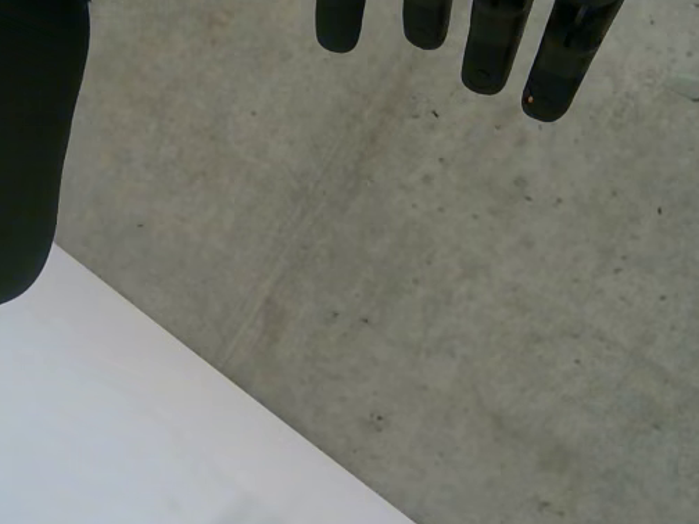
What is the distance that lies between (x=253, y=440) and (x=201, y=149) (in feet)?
1.27

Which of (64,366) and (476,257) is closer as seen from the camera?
(64,366)

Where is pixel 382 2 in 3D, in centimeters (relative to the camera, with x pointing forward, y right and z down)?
(67.3, 4.1, -32.6)

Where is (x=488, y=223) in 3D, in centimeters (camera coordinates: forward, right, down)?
(64.0, 16.0, -4.5)

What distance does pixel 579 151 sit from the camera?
0.61 metres

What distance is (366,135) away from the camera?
0.68 metres

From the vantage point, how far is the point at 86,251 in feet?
2.58

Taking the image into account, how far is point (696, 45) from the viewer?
585mm

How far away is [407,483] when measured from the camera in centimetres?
66.3

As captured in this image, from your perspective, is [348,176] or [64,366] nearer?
[64,366]

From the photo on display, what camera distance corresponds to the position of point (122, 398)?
1.764ft

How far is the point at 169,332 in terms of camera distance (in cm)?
74.8

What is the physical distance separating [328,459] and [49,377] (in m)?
0.34

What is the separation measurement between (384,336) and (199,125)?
14.98 inches

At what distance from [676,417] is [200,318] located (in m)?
0.57

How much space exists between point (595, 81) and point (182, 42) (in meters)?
0.54

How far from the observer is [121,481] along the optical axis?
1.424ft

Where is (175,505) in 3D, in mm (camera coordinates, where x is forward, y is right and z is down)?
(448, -144, 201)

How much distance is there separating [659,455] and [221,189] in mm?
598

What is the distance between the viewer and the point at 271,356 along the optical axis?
0.71 metres
